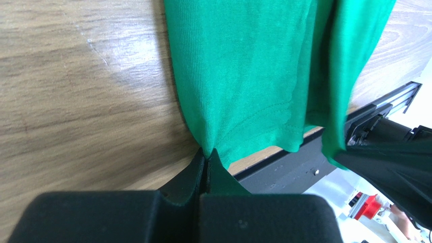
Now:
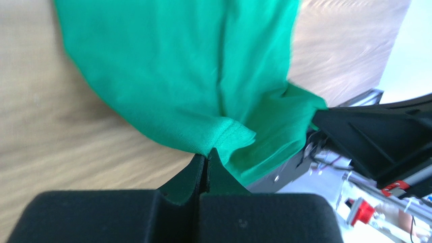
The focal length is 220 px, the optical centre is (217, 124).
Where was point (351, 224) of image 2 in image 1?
[355, 218]
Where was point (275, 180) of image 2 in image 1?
[315, 174]
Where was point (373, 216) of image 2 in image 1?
[378, 212]
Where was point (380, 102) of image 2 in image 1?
[415, 96]
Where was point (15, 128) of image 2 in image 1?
[55, 90]
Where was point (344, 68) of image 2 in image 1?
[403, 52]
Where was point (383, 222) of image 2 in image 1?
[386, 219]
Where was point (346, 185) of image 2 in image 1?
[362, 181]
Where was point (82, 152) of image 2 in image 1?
[139, 133]
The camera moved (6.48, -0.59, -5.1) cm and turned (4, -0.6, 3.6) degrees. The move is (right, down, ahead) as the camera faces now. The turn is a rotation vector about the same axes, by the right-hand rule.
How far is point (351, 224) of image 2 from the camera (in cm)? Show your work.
Same point in image 1: (355, 218)
Lens distortion: small
Corrected for the turn = (355, 218) rotated by (-4, 0.6, -3.6) degrees = (369, 228)
Parallax in x = 369 - 351 = 18 px
Pixels from centre = 369 - 217 = 152 px
Depth = (focal length · move right - pixels from centre · move ahead) / parallax = (220 · 6.48 - 152 · (-5.1)) / 18 = (1425.6 - (-775.2)) / 18 = 2200.8 / 18 = 122.3 cm
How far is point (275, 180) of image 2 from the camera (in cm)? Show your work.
Same point in image 1: (315, 174)
Lens distortion: small
Corrected for the turn = (315, 174) rotated by (-4, 0.6, -3.6) degrees = (323, 184)
Parallax in x = 323 - 275 = 48 px
Pixels from centre = 323 - 217 = 106 px
Depth = (focal length · move right - pixels from centre · move ahead) / parallax = (220 · 6.48 - 106 · (-5.1)) / 48 = (1425.6 - (-540.6)) / 48 = 1966.2 / 48 = 41.0 cm
